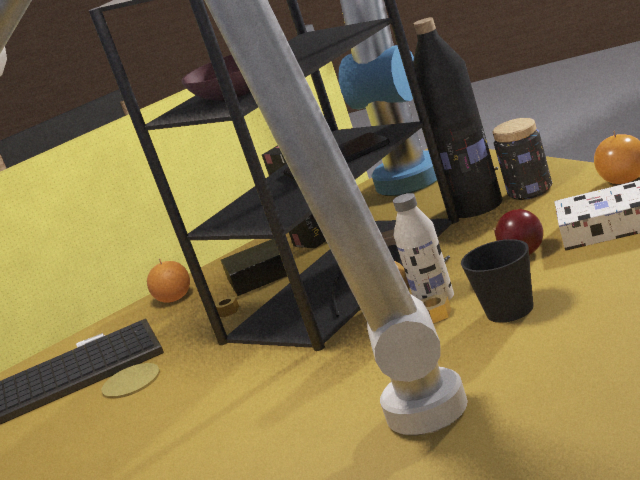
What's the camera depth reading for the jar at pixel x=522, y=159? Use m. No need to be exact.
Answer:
1.7 m
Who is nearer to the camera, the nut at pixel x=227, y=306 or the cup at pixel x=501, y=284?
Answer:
The cup
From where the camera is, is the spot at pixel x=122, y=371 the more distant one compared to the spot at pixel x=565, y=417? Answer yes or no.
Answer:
Yes
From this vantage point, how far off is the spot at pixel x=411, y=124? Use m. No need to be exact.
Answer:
1.7 m
